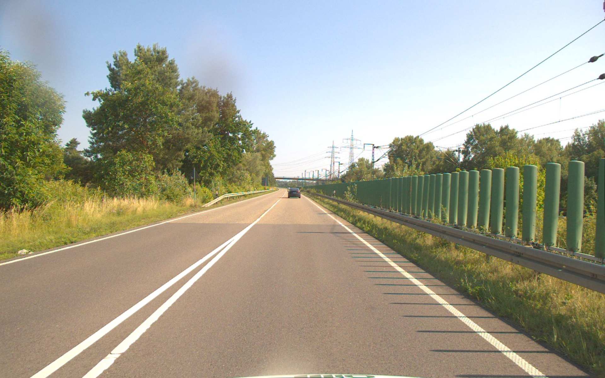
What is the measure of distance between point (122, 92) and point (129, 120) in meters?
3.05

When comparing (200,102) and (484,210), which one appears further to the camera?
(200,102)

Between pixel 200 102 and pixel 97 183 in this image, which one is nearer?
pixel 97 183

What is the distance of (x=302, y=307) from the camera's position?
21.5 feet

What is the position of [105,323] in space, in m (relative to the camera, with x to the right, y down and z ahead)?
(-2.26, 1.47, 5.69)

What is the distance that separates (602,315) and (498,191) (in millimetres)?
4034

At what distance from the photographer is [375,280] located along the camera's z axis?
846 centimetres

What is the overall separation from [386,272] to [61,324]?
5666 mm

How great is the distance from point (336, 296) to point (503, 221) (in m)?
4.13

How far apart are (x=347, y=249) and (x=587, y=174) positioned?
649cm

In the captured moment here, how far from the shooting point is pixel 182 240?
47.3ft

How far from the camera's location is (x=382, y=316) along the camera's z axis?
6.11 metres

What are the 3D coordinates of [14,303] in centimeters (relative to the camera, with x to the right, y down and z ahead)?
(-382, 146, 665)

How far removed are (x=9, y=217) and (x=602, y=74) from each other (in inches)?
873

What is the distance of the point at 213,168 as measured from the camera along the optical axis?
6096 cm

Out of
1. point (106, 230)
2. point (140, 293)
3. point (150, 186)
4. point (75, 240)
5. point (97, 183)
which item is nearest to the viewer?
point (140, 293)

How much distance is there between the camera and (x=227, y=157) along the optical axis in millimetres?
59729

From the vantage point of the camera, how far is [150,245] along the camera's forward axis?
43.0ft

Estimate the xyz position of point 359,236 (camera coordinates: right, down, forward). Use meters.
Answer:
(1.62, 1.52, 15.98)

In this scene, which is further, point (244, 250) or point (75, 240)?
point (75, 240)

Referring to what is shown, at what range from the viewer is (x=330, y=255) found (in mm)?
11592

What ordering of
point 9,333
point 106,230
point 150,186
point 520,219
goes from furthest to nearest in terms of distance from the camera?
point 150,186
point 106,230
point 520,219
point 9,333

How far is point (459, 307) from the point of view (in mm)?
6655
